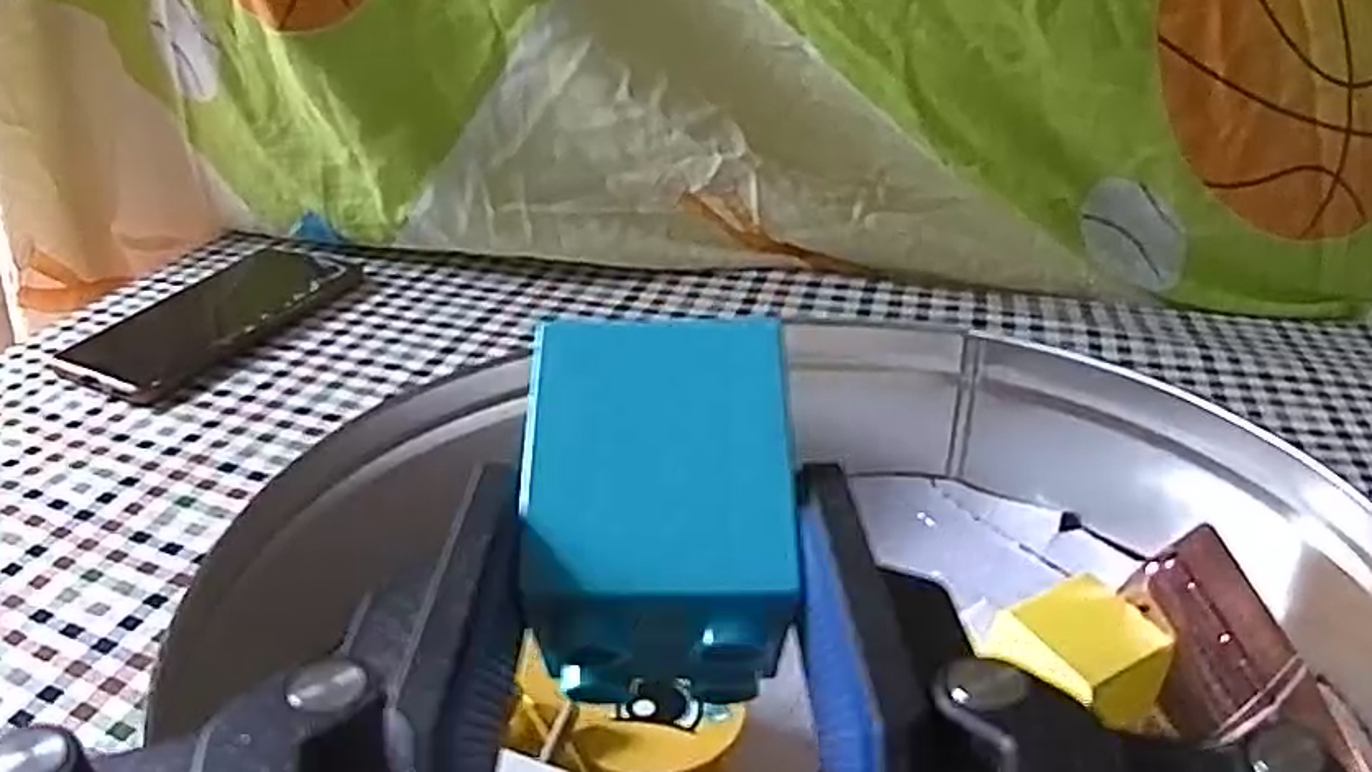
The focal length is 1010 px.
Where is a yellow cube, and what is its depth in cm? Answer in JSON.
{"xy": [1081, 647], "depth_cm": 16.4}
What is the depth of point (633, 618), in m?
0.105
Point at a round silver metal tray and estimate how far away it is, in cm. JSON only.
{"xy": [293, 533], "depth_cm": 21.5}
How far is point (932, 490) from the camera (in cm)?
30.0
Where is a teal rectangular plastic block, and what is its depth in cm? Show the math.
Location: (658, 483)
Edge pixels: (518, 521), (796, 518)
Span in pixels = √((796 - 518)² + (521 - 518)²) = 278 px
Physical span ≈ 3.1 cm
Depth = focal length · physical span / span in pixels = 1010 · 3.1 / 278 = 11.3 cm
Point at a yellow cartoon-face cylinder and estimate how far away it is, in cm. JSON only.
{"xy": [671, 762], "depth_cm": 17.1}
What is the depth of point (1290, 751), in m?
0.062
